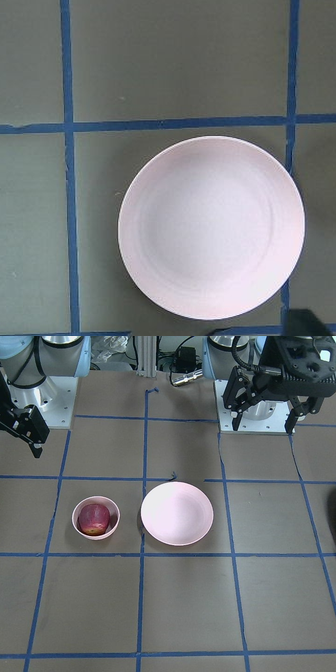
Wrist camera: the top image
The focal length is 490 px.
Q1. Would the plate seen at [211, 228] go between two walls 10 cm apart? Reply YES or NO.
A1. NO

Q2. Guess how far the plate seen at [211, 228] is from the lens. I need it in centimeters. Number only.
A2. 53.3

